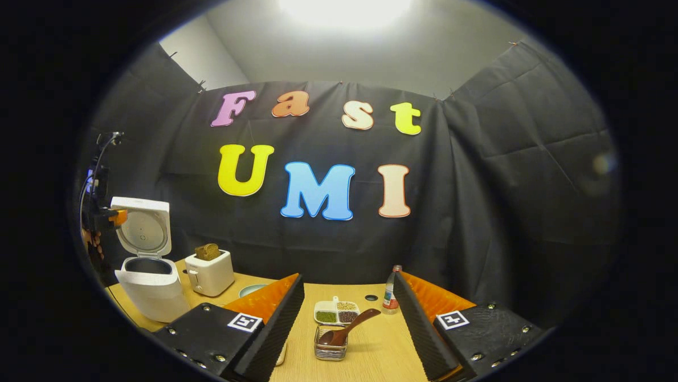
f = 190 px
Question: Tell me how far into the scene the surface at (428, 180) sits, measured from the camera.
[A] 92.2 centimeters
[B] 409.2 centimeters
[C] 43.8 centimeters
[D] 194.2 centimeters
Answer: A

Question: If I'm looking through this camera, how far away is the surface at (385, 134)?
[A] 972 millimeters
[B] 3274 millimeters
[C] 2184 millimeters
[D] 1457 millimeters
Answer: A

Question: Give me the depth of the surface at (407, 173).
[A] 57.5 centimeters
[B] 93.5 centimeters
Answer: B

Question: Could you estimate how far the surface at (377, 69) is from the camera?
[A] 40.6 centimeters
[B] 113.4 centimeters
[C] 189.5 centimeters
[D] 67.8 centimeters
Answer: C

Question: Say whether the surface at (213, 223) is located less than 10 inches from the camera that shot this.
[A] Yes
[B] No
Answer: B

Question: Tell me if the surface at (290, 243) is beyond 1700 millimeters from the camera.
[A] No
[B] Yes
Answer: A

